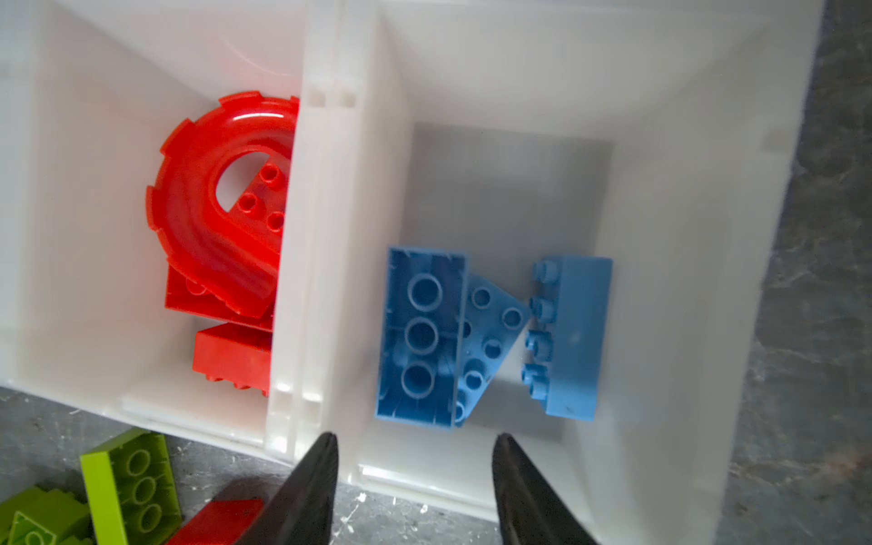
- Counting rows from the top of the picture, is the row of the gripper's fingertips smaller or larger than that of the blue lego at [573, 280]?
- larger
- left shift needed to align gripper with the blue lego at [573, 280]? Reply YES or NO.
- NO
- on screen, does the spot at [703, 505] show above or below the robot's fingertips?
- below
